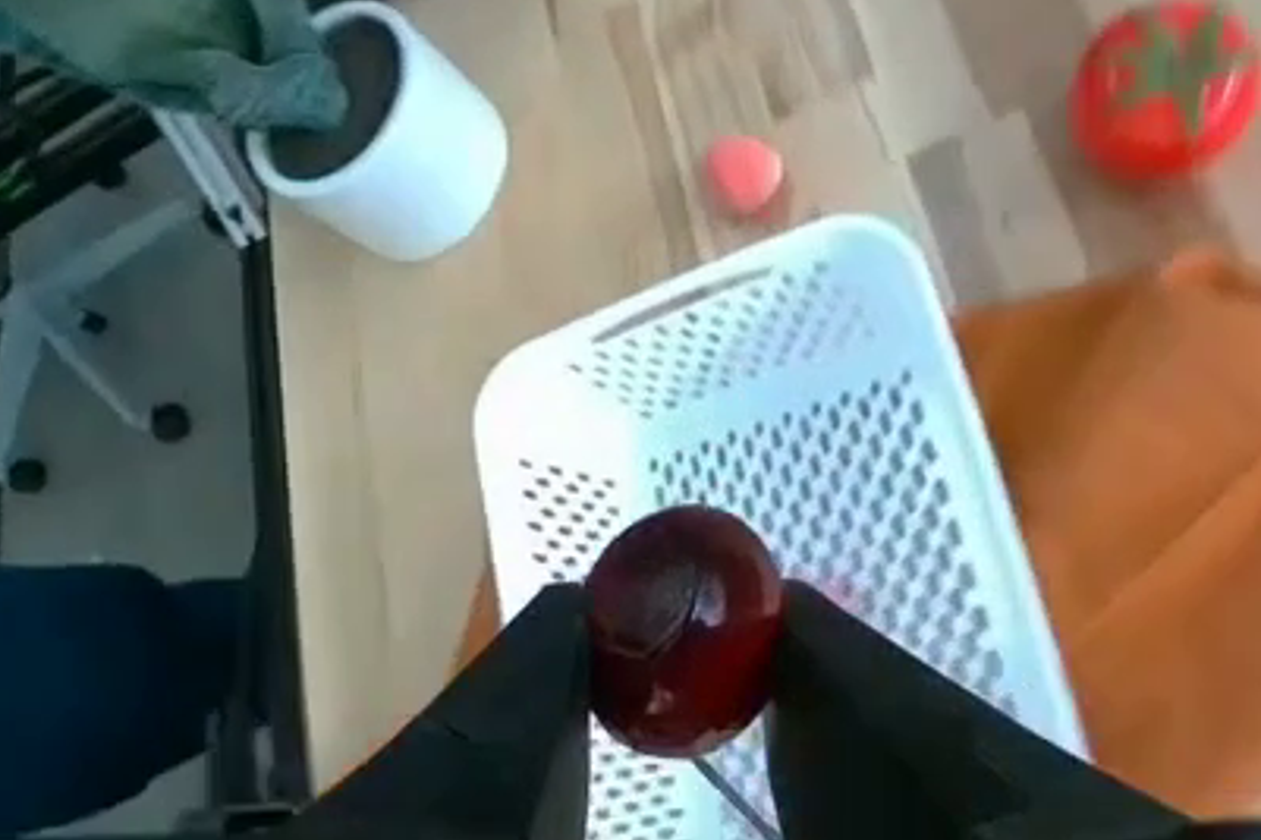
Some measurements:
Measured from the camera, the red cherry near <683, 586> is 9.2 centimetres away.
